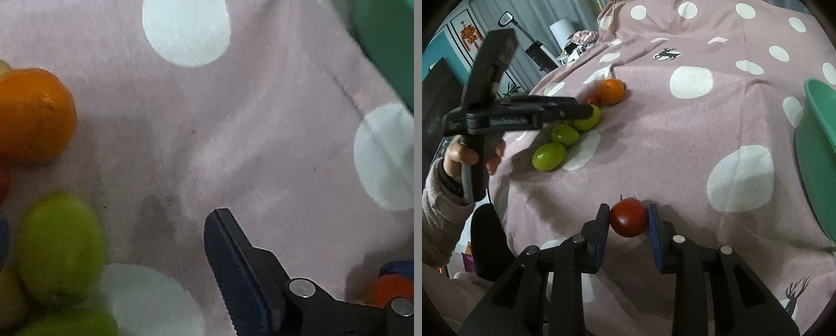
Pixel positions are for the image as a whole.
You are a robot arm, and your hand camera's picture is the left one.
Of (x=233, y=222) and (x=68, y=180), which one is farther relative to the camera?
(x=68, y=180)

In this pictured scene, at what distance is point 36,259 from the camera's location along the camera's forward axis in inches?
4.57

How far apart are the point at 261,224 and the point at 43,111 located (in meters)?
0.12

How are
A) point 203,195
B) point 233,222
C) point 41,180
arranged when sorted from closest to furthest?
point 233,222 → point 41,180 → point 203,195

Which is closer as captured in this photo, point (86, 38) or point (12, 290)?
point (12, 290)

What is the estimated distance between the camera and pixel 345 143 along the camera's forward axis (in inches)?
9.23

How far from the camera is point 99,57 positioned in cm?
19.9

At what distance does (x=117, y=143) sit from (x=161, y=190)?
0.03m

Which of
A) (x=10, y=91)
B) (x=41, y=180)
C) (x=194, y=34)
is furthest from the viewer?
(x=194, y=34)

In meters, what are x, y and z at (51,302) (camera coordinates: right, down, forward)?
(-0.052, 0.050, 0.118)

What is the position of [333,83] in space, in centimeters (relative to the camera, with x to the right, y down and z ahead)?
(9.1, -5.5, 24.6)

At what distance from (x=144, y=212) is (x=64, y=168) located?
4.3 centimetres

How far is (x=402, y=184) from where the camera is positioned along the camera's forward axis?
222 millimetres

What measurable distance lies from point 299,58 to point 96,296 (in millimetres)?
199

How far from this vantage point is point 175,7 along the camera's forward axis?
220 millimetres

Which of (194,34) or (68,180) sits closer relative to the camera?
(68,180)

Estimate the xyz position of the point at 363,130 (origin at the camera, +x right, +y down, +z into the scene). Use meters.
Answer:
(0.108, -0.022, 0.238)

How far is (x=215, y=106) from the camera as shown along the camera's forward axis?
212 mm

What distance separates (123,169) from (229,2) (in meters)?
0.15

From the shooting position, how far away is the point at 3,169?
0.451 feet

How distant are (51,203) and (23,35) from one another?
0.345ft

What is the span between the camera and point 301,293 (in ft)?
0.28

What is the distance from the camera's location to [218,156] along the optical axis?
0.20m
